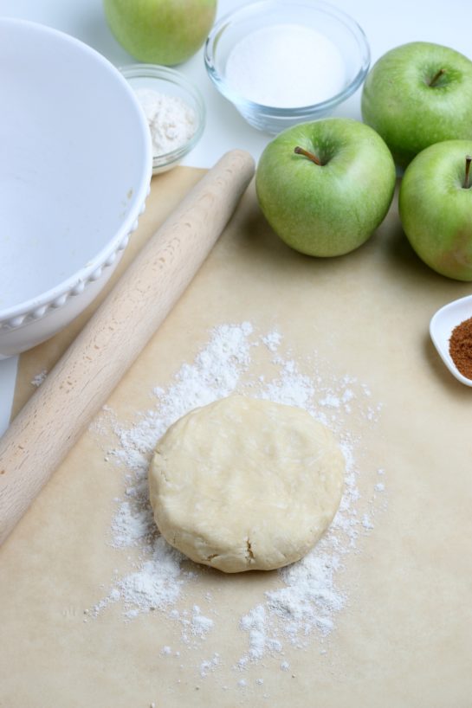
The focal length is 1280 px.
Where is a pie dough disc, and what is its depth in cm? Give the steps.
Location: (246, 483)
Endpoints: (151, 497), (343, 471)
Size in pixels = √((343 − 151)² + (497 − 471)²) = 194 px
Real size ≈ 10.9 cm
Distance from the camera = focal length × real size ÷ size in pixels = 1280 × 10.9 ÷ 194 = 71.9 cm
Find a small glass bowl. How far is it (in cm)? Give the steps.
Location: (171, 89)
Endpoints: (154, 64), (186, 154)
Size in pixels = √((186 − 154)² + (154 − 64)²) = 96 px
Real size ≈ 6.6 cm
Distance from the camera = focal length × real size ÷ size in pixels = 1280 × 6.6 ÷ 96 = 88.0 cm
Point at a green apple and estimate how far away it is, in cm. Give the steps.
Location: (325, 185)
Endpoints: (274, 230), (380, 138)
Size in pixels = √((380 − 274)² + (230 − 138)²) = 140 px
Real size ≈ 8.6 cm
Distance from the camera = focal length × real size ÷ size in pixels = 1280 × 8.6 ÷ 140 = 78.6 cm
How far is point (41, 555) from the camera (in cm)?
72.3
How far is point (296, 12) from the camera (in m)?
0.91
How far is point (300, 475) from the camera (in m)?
0.72
